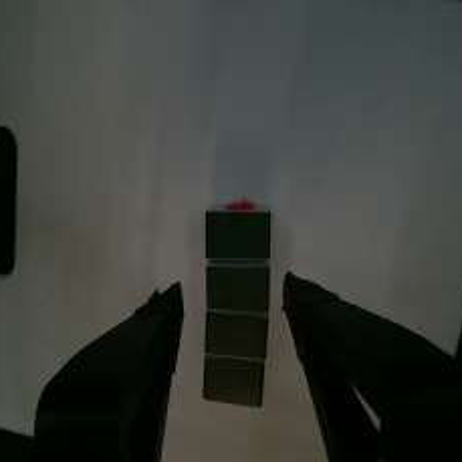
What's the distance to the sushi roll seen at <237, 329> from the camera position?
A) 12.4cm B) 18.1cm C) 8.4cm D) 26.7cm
B) 18.1cm
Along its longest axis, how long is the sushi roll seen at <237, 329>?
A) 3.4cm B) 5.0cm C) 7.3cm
A) 3.4cm
